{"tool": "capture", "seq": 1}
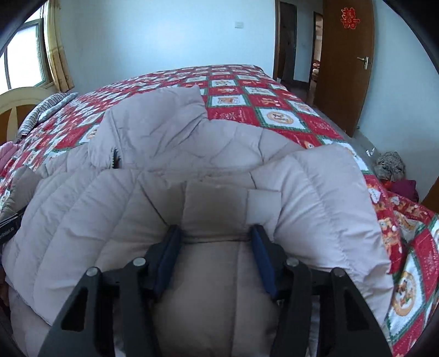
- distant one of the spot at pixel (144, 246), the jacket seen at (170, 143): the jacket seen at (170, 143)
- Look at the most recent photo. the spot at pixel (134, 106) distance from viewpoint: 17.5 centimeters
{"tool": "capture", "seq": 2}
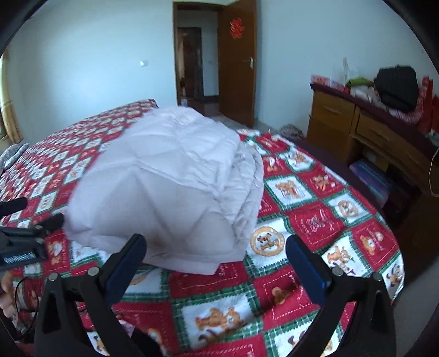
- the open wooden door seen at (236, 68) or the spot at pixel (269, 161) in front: the spot at pixel (269, 161)
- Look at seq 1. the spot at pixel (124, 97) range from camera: 48.3 centimeters
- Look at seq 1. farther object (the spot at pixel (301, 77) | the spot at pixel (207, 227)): the spot at pixel (301, 77)
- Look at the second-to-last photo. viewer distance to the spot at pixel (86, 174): 17.5 centimeters
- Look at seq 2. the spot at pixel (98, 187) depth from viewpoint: 14.8 centimeters
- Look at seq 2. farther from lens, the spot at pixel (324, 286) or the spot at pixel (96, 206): the spot at pixel (96, 206)
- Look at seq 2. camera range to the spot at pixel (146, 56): 164.2 centimeters
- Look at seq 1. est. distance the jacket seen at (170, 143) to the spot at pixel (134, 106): 6.9 centimeters
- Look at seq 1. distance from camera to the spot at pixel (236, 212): 12.6 centimeters
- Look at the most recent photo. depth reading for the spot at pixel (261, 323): 11.9 centimeters
